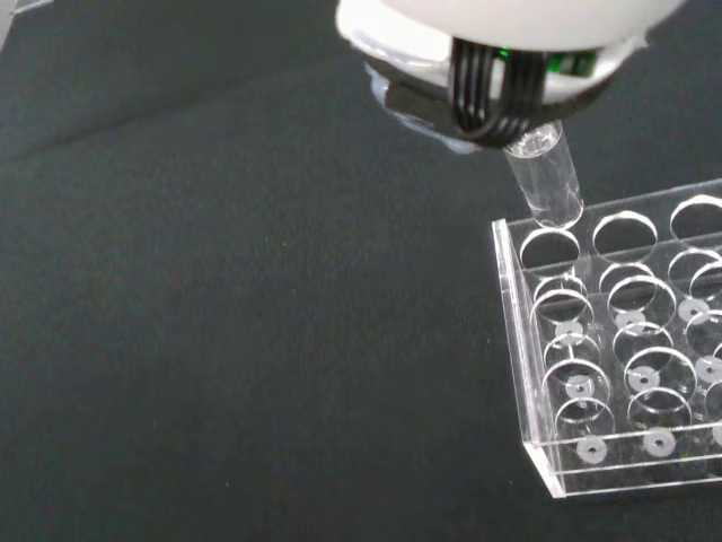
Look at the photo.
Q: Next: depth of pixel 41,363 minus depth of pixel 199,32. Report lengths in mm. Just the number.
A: -100
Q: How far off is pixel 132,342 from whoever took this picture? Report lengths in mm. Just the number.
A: 367
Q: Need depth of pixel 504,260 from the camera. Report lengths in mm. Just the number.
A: 240
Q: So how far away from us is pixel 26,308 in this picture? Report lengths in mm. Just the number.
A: 406
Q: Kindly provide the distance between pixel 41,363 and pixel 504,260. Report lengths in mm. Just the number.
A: 272
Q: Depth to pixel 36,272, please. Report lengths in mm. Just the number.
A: 418
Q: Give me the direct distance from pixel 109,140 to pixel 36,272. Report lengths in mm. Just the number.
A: 99
